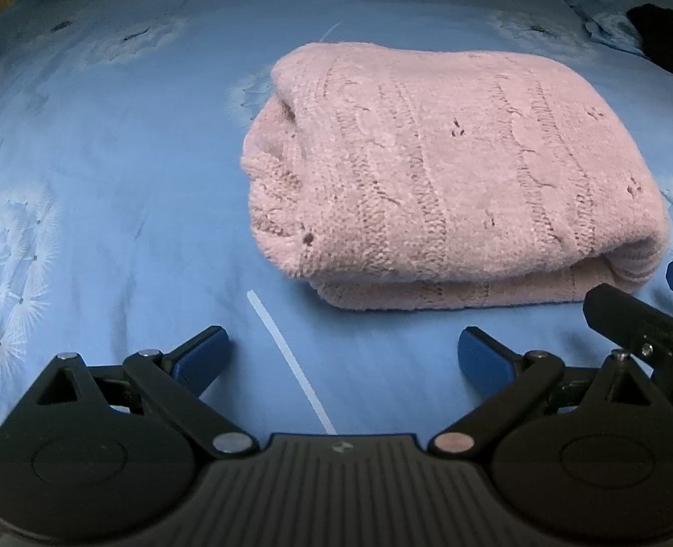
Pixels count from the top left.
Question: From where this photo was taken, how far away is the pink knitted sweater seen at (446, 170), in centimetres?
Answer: Maybe 13.6 centimetres.

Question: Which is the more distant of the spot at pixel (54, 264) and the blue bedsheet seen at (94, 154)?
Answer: The blue bedsheet seen at (94, 154) is further.

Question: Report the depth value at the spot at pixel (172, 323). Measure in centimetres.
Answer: The camera is 16.2 centimetres from the spot at pixel (172, 323).

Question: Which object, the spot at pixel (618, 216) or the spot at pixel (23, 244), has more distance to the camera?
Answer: I'd go with the spot at pixel (23, 244).

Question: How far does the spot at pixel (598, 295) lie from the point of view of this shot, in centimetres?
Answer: The camera is 11.8 centimetres from the spot at pixel (598, 295).

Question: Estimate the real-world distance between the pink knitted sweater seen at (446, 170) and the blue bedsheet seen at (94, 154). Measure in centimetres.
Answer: approx 26.6 centimetres

